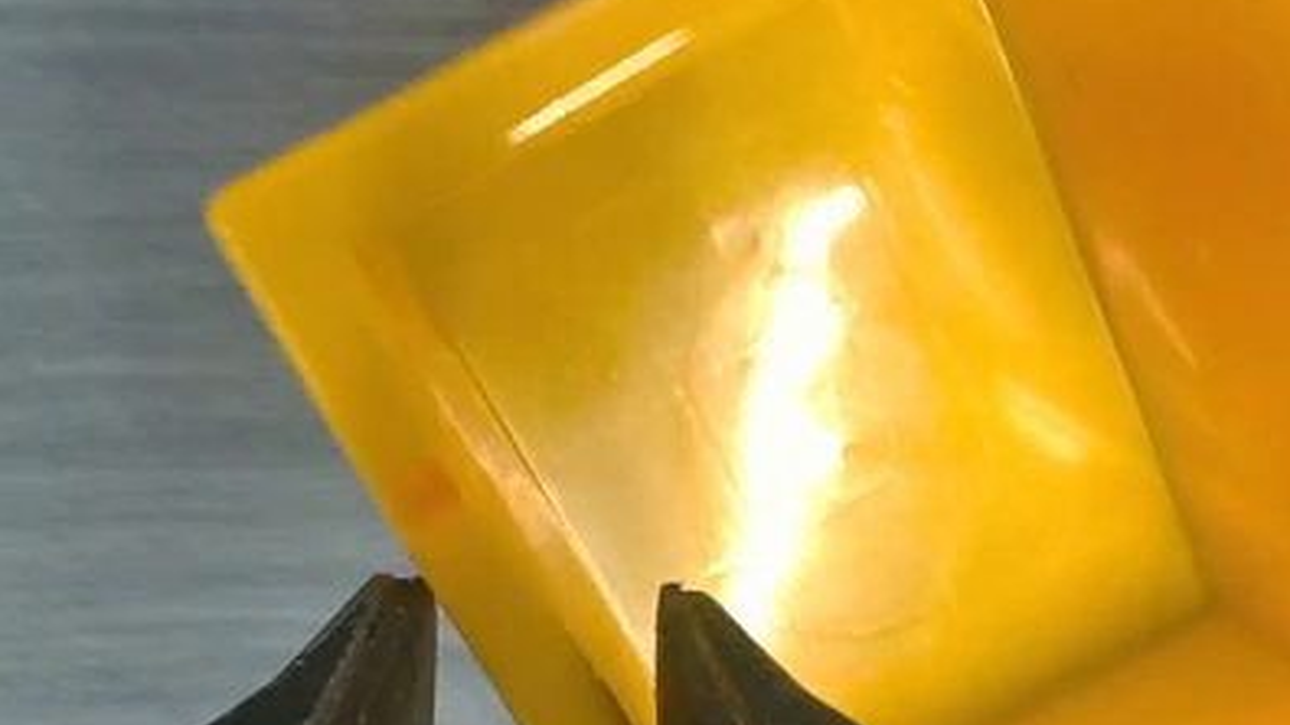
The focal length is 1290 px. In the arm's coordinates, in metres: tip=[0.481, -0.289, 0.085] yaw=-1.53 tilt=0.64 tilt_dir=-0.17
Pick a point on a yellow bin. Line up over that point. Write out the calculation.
Yellow bin: pixel (961, 269)
Going straight down, the gripper lands at: (539, 611)
Error right in the picture ≈ 0.078 m
Error up in the picture ≈ 0.032 m
Picture right, in the arm's axes = (cos(yaw), sin(yaw)) = (cos(-1.53), sin(-1.53)) = (0.041, -0.999)
Picture up, in the arm's axes = (-sin(yaw), cos(yaw)) = (0.999, 0.041)
Move = error right × picture right + error up × picture up = 0.078 × (0.041, -0.999) + 0.032 × (0.999, 0.041) = (0.035, -0.077) m
Target = tip + move = (0.481, -0.289) + (0.035, -0.077) = (0.516, -0.366) m
Distance to move = √(0.035² + (-0.077)²) = 0.085 m
Lined up before the move (within 0.02 m)? 0.085 ≥ 0.02, so no
